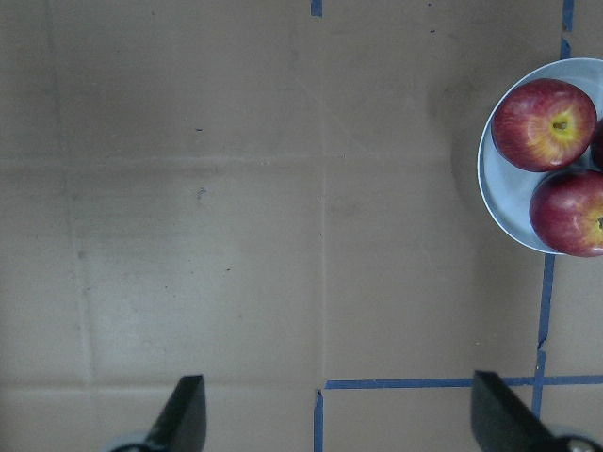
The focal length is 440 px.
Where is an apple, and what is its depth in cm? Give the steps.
Position in the image: (545, 121)
Opposite edges: (529, 171), (556, 80)
Size in pixels = √((556 - 529)² + (171 - 80)²) = 95 px
Physical size ≈ 7.7 cm
Distance from the camera = focal length · physical size / size in pixels = 440 · 7.7 / 95 = 35.7 cm
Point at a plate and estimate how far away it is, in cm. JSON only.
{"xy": [507, 185], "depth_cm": 42.7}
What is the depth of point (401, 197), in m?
0.437
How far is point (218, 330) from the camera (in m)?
0.459
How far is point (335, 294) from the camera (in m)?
0.453
